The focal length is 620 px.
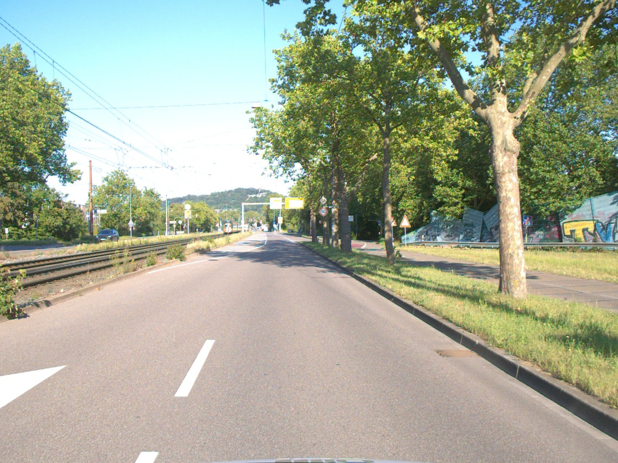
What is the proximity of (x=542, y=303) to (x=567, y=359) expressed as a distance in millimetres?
5442

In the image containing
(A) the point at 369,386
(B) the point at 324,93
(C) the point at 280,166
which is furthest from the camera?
(C) the point at 280,166

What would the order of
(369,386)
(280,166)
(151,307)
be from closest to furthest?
(369,386), (151,307), (280,166)

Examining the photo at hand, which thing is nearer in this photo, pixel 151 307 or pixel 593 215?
pixel 151 307

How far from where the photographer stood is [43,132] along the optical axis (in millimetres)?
52400

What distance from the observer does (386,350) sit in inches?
319

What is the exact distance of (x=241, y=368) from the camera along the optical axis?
703cm

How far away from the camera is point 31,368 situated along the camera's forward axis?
21.9ft

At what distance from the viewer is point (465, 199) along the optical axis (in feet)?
200

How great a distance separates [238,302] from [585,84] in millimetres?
9751

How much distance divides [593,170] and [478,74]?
41.9 meters

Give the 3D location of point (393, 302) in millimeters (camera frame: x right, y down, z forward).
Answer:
(1832, 1465, 13602)

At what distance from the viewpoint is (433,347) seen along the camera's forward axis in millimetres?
8426

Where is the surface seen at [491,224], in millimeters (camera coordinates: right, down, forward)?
(17085, -594, 58915)

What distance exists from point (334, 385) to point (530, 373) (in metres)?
2.10

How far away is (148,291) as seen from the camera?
15.0 meters

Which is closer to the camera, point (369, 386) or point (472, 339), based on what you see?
point (369, 386)

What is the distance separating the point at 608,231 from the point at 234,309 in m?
44.0

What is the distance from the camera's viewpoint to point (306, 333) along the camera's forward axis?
940cm

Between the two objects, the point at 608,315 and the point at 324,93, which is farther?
the point at 324,93

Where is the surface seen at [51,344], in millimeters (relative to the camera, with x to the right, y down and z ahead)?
(-3365, 1414, 8071)

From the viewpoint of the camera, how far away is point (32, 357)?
731 centimetres

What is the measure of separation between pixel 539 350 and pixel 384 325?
11.5 ft
